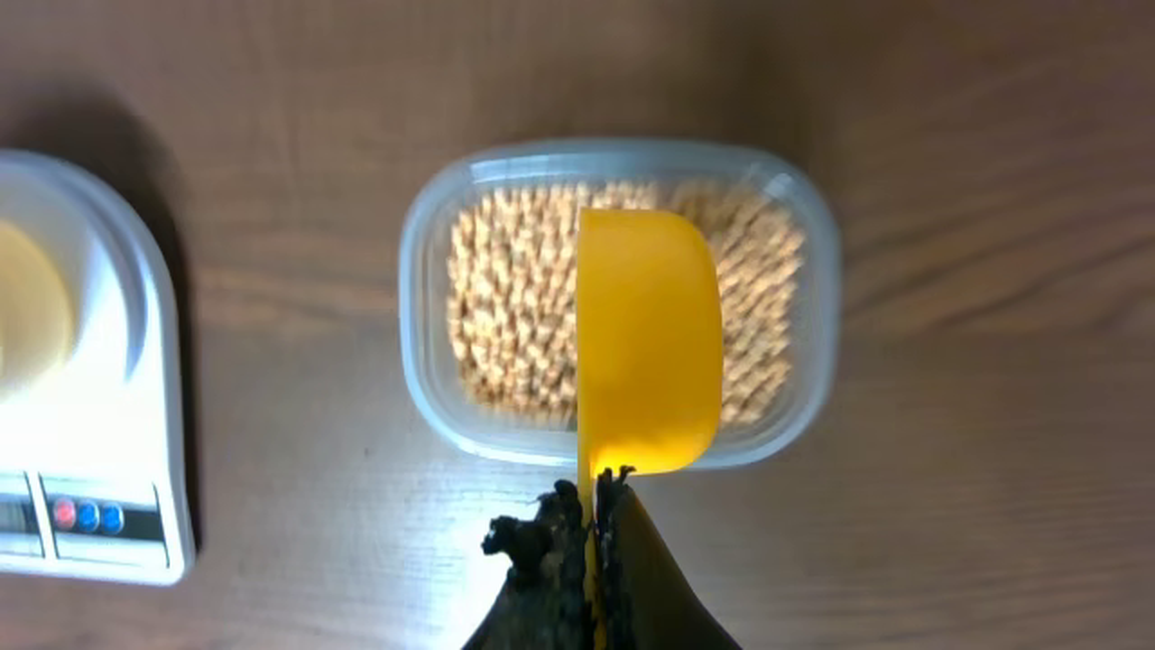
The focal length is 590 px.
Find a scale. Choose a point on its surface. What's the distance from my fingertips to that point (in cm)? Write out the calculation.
Where the fingertips would meet: pixel (570, 537), depth ≈ 9.5 cm
Scale: pixel (94, 499), depth ≈ 30.8 cm
Forward = object depth - fingertip depth = 30.8 - 9.5 = 21.3 cm
Right of the fingertips ≈ -25.3 cm
Down from the fingertips ≈ 5.9 cm
Distance = sqrt(forward^2 + right^2 + down^2) = sqrt(21.3^2 + (-25.3)^2 + 5.9^2) = 33.6 cm
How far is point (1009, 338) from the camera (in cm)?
27.2
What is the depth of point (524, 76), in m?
0.279
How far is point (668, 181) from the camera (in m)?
0.220
